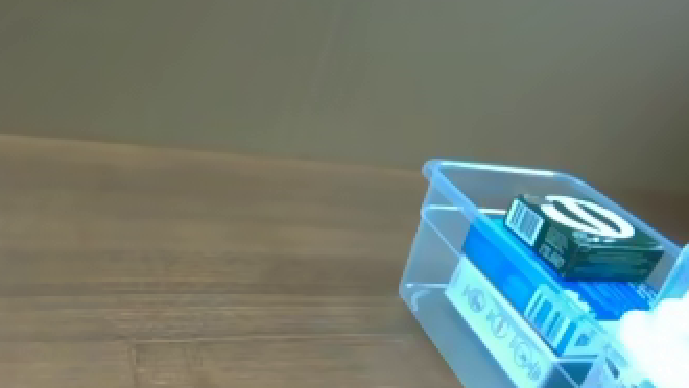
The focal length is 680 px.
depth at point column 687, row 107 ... 82.4 cm
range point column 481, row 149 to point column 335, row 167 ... 16.9 cm
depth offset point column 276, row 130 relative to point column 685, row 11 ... -10.5 cm
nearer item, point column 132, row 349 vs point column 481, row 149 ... point column 132, row 349
